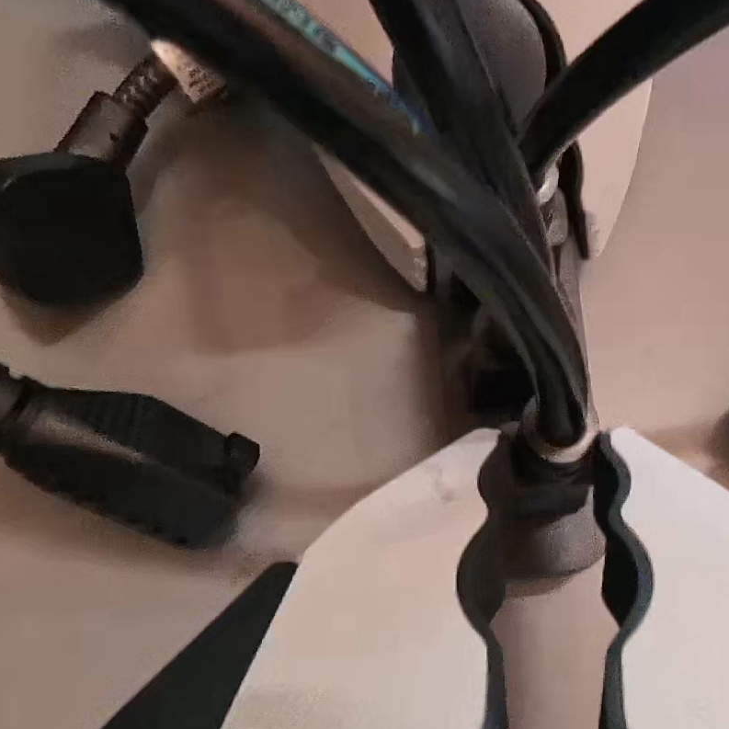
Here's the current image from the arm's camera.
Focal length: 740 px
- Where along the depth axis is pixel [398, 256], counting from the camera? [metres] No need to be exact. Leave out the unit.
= 0.21
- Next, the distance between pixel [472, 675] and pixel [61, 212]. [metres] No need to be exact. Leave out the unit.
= 0.18
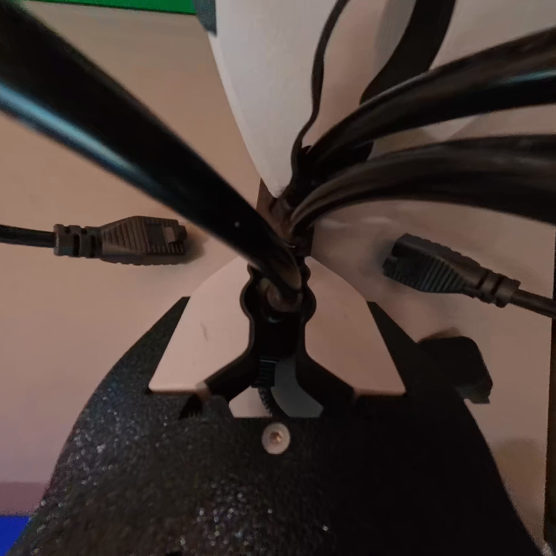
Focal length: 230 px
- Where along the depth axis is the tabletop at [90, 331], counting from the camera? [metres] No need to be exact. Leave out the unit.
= 0.17
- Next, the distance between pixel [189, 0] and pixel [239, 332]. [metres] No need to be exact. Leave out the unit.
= 0.24
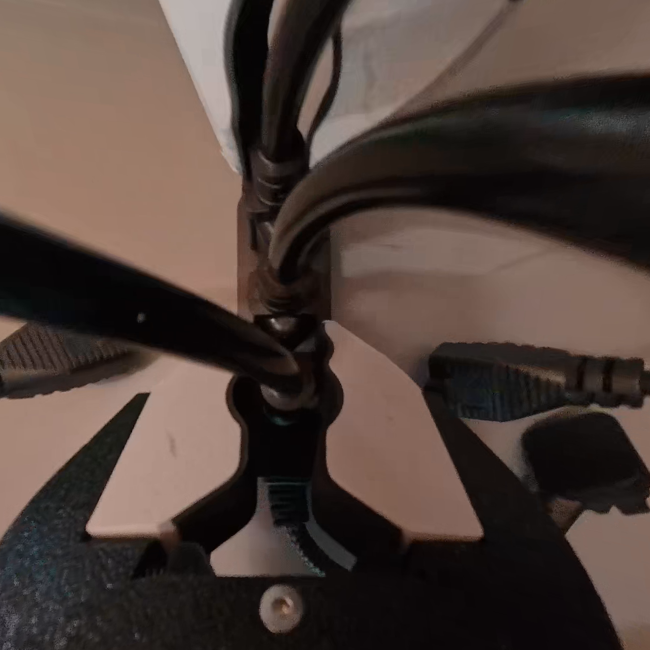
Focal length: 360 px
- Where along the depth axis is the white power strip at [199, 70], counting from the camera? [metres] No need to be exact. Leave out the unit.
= 0.08
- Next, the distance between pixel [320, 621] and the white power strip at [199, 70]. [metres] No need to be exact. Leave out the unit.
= 0.10
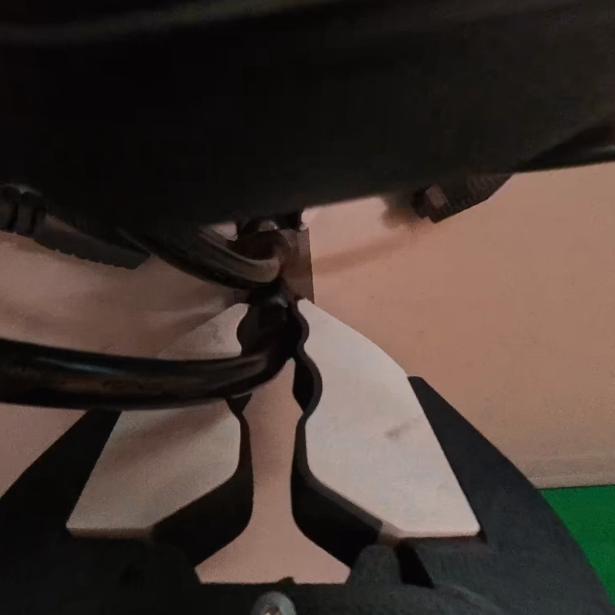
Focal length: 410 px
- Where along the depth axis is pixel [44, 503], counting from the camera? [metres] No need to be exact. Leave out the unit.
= 0.06
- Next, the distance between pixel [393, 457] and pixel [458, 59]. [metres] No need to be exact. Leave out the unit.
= 0.06
